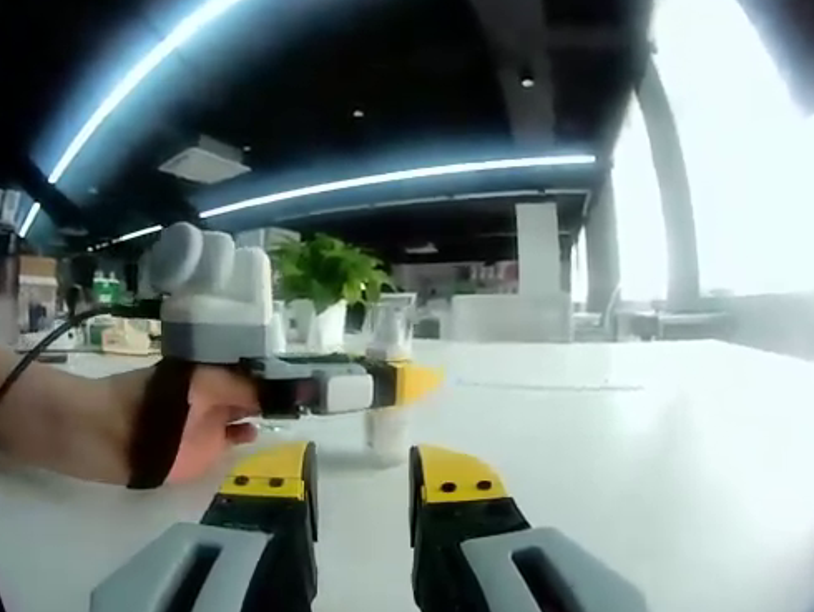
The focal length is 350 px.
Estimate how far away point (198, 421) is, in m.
0.173
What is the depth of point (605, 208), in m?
3.573
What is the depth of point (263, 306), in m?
0.185
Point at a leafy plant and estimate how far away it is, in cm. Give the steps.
Position in the image: (321, 268)
Edges: (325, 236), (335, 301)
Size in the image = √((335 - 325)² + (301 - 236)²) = 66 px
Actual size ≈ 18.0 cm
Depth = focal length × actual size / size in the image = 350 × 18.0 / 66 = 95.5 cm
